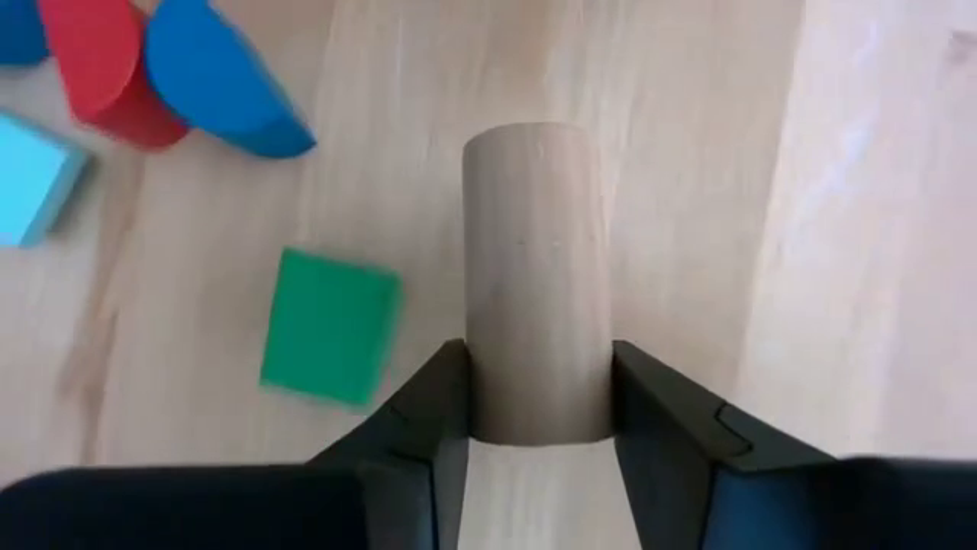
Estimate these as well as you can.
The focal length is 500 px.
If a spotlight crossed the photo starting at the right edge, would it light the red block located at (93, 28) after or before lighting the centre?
After
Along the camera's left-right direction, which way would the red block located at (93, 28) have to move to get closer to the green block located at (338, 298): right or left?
Right
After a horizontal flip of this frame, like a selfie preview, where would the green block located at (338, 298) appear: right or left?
Right
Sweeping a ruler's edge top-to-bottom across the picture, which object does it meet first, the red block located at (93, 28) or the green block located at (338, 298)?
The red block
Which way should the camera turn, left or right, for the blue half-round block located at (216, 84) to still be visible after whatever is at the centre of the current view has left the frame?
Left
